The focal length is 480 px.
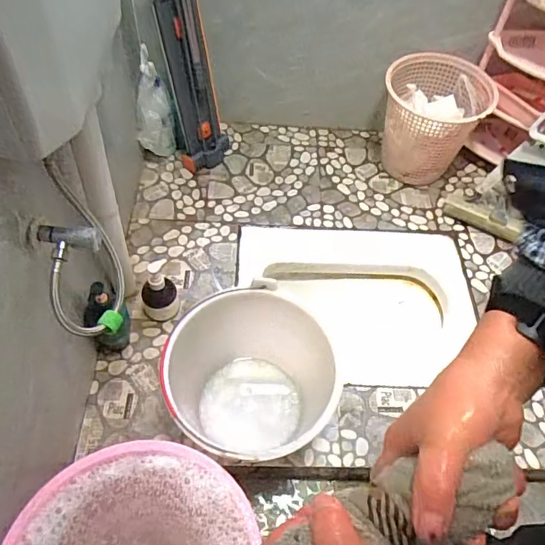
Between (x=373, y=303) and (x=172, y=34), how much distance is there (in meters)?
0.78

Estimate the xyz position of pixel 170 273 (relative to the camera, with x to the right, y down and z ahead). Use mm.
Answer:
(-236, 2, 1100)

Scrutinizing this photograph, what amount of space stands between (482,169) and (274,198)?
0.60 meters

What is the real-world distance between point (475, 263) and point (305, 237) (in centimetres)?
41.7

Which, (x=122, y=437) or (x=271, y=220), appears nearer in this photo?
(x=122, y=437)

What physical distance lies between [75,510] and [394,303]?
32.59 inches

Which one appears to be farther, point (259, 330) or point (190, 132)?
point (190, 132)

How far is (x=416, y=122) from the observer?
3.622ft

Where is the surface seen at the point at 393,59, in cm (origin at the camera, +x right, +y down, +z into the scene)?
(31.3, -55.3, 123.7)

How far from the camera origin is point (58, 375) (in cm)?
83.8

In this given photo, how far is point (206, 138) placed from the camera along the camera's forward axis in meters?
1.26

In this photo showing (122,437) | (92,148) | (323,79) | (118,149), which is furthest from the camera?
(323,79)

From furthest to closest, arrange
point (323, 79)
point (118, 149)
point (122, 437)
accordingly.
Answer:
point (323, 79)
point (118, 149)
point (122, 437)

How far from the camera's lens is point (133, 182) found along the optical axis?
47.41 inches

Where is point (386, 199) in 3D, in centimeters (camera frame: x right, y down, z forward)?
(30.3, -19.3, 126.5)

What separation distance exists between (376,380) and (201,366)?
0.48 metres

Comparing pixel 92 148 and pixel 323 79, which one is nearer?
pixel 92 148

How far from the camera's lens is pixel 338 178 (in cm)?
130.0

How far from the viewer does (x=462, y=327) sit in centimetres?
117.8

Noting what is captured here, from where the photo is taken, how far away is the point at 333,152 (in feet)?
4.41

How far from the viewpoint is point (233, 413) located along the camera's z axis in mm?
918

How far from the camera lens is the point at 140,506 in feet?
2.13

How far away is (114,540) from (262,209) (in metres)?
0.81
